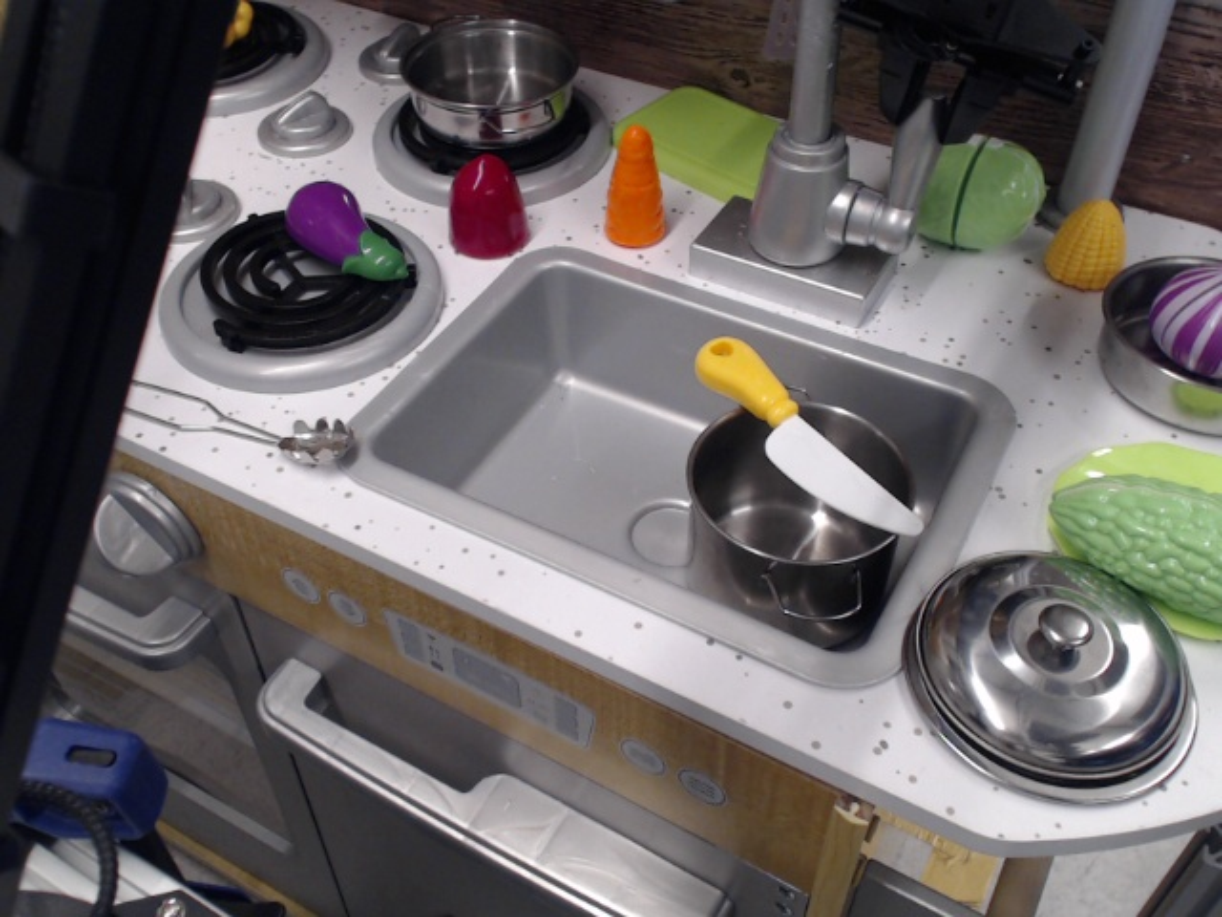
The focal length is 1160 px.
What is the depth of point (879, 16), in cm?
48.1
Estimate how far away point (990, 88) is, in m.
0.471
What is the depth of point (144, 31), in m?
0.154
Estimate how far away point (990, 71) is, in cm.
46.5
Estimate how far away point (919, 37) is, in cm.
47.8
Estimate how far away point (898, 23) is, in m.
0.474
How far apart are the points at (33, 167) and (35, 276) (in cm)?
1.4
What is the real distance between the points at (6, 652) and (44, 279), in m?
0.063
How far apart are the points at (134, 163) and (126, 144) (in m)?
0.003
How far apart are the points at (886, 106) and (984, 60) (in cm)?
5.2
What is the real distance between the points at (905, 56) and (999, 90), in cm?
4.0
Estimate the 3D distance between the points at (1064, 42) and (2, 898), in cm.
44.4
